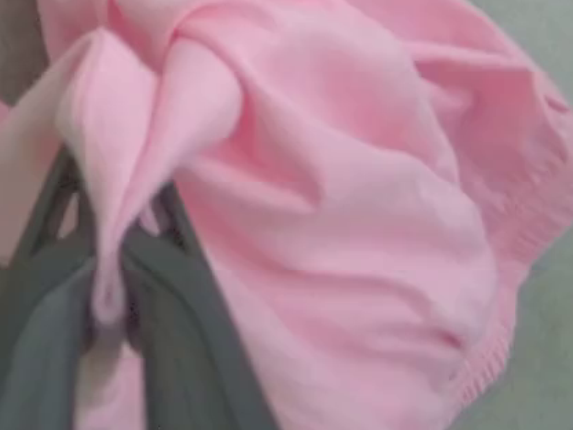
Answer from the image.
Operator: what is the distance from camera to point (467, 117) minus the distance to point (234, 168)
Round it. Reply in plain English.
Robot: The range offset of point (467, 117) beyond point (234, 168) is 5 inches.
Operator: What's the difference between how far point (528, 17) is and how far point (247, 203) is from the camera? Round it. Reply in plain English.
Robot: The range offset of point (528, 17) beyond point (247, 203) is 9 inches.
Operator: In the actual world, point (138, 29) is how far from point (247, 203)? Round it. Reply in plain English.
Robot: The 3D distance between point (138, 29) and point (247, 203) comes to 2 inches.
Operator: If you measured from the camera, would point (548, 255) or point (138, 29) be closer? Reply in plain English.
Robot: In this photo, of point (548, 255) and point (138, 29), the one closer to the camera is point (138, 29).
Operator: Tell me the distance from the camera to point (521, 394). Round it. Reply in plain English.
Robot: The distance between the camera and point (521, 394) comes out to 12 inches.
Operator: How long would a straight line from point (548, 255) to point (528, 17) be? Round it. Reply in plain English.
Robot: A string stretched from point (548, 255) to point (528, 17) would measure 5 inches.
